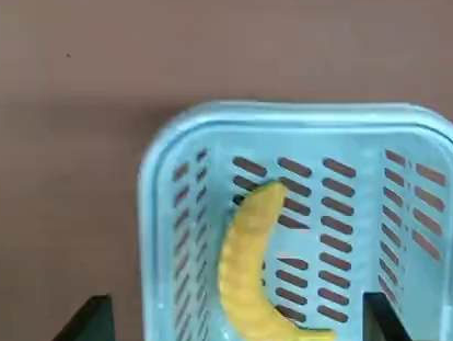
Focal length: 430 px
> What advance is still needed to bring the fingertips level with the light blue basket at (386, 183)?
21.2 centimeters
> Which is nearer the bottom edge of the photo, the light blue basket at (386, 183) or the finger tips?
the finger tips
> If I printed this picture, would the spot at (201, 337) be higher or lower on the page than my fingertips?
lower
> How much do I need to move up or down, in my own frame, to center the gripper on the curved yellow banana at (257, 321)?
down 13.4 centimeters
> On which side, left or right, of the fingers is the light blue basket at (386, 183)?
right
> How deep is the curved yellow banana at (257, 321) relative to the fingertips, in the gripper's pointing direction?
22.3 centimeters
